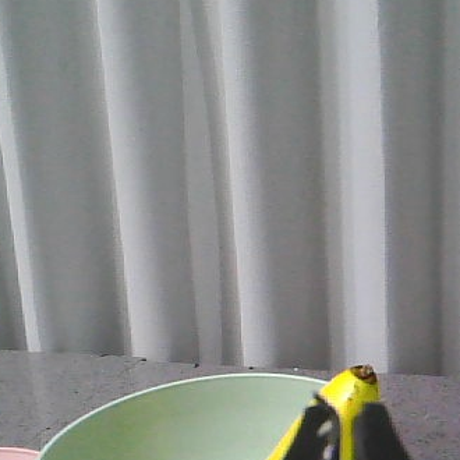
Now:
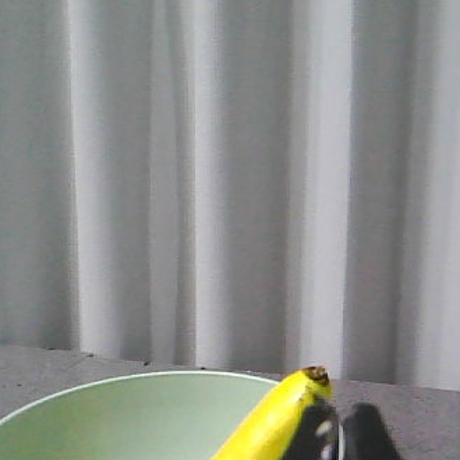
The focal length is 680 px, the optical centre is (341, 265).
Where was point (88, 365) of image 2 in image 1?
[141, 370]
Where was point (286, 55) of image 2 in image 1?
[317, 52]
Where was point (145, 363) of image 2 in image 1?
[195, 365]
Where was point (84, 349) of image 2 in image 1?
[135, 354]
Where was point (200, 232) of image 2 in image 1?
[240, 234]
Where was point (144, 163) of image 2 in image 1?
[183, 169]
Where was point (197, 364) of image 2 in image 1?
[245, 364]
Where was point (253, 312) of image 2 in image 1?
[297, 311]
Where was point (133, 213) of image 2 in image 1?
[174, 219]
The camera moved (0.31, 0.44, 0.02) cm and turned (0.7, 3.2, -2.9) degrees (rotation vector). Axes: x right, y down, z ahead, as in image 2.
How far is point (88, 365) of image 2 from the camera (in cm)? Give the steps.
Same point in image 1: (141, 370)
Lens distortion: small
Corrected for the turn = (141, 370) rotated by (-0.7, -3.2, 2.9) degrees = (93, 369)
Shift in x = 93 - 88 = 5 px, too small to triangulate
Estimated depth ~ 73.7 cm
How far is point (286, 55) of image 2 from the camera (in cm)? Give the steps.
Same point in image 1: (317, 52)
Lens distortion: small
Corrected for the turn = (317, 52) rotated by (-0.7, -3.2, 2.9) degrees = (290, 59)
Shift in x = 290 - 286 = 4 px, too small to triangulate
Estimated depth ~ 66.8 cm
